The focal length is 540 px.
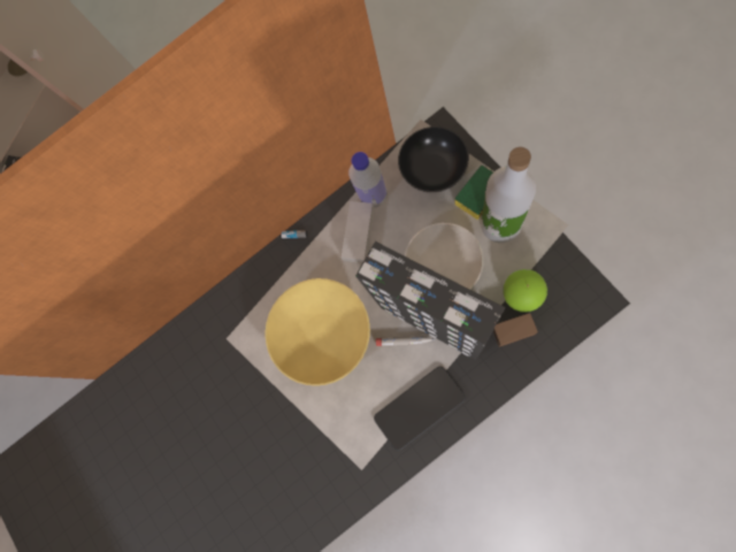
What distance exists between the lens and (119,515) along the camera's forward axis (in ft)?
3.366

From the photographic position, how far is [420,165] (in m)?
1.083

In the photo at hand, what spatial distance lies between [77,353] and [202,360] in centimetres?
67.5

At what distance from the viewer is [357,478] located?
97.5cm

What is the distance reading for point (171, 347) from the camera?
1.084m

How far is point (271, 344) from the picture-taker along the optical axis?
39.71 inches

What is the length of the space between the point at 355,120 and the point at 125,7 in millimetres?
1227

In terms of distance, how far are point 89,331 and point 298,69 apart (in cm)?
90.8

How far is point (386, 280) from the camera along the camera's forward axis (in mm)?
747

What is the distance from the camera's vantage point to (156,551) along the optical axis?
1001mm

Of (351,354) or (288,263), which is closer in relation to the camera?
(351,354)

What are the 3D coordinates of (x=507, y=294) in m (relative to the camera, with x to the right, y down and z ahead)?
(0.247, 0.034, 0.953)

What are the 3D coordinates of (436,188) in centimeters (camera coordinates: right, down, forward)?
(13.4, -17.3, 105.8)

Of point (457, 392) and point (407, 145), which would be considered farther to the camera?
point (407, 145)

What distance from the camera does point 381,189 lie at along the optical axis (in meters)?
1.020

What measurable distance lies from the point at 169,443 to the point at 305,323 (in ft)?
1.144

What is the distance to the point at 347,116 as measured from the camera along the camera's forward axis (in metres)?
1.435

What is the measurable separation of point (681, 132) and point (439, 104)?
73.9 cm

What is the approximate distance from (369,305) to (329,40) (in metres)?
0.575

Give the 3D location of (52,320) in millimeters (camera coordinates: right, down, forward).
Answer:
(-772, 108, 1319)
